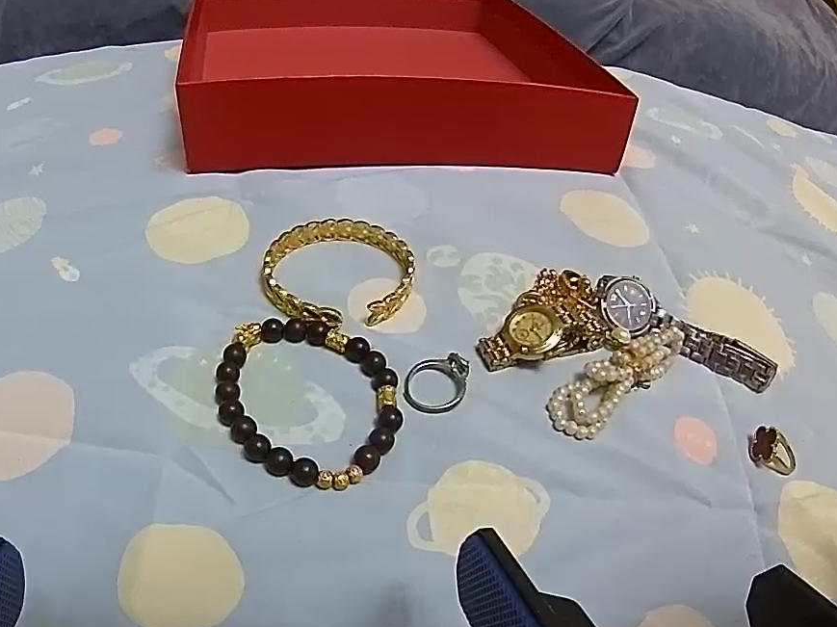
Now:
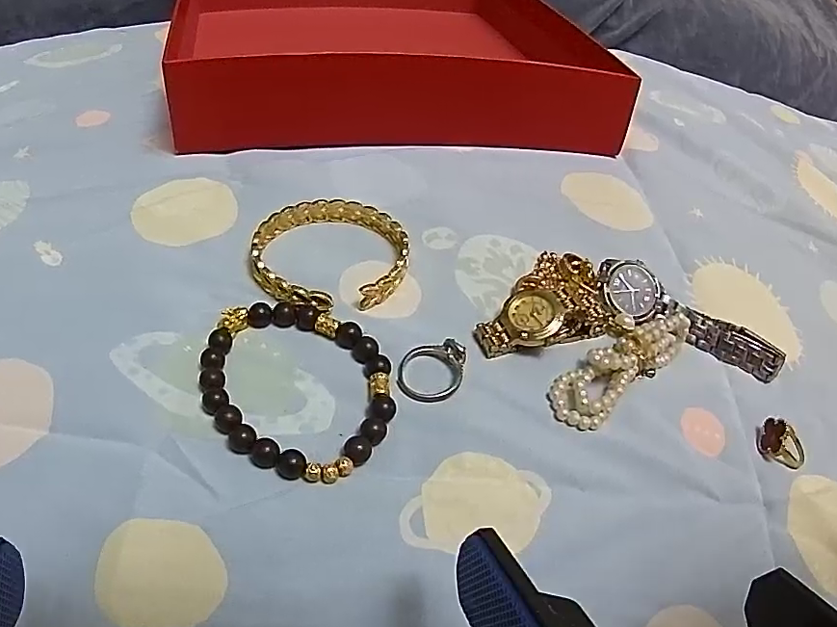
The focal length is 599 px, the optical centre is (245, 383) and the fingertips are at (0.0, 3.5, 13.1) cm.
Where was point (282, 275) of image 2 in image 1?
[293, 292]
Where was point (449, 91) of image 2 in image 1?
[452, 114]
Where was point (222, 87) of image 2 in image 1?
[233, 108]
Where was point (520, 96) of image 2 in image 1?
[521, 117]
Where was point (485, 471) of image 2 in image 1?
[487, 478]
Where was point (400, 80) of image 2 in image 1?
[405, 103]
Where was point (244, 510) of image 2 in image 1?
[259, 516]
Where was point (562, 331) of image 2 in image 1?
[561, 345]
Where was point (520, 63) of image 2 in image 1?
[521, 84]
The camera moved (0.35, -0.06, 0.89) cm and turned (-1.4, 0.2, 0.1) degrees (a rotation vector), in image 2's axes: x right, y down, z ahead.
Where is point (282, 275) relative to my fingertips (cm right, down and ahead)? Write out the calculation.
Match in image 1: (293, 292)
Lens distortion: small
Corrected for the turn = (293, 292) rotated by (1.4, -0.2, -0.1) degrees = (291, 277)
Shift in x = 291 − 282 = 9 px, too small to triangulate
Estimated depth ≈ 21.5 cm
Right of the camera = (x − centre x) × depth ÷ focal length = (282 − 245) × 21.5 ÷ 599 = 1.3 cm
Down from the camera = (y − centre y) × depth ÷ focal length = (275 − 383) × 21.5 ÷ 599 = -3.9 cm
Offset = (right, down, depth) − fingertips = (1.3, -3.9, 21.5) − (0.0, 3.5, 13.1) = (1.3, -7.4, 8.4) cm
Would closing now pinch that exact spot? no
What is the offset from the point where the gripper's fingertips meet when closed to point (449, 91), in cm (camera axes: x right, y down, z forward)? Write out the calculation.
Match in image 1: (452, 114)
Lens distortion: too large to triangulate
Estimated depth ≈ 24.1 cm
Right of the camera ≈ 9.4 cm
Down from the camera ≈ -13.5 cm
Offset = (right, down, depth) − fingertips = (9.4, -13.5, 24.1) − (0.0, 3.5, 13.1) = (9.4, -17.0, 11.0) cm
Would closing now pinch that exact spot? no
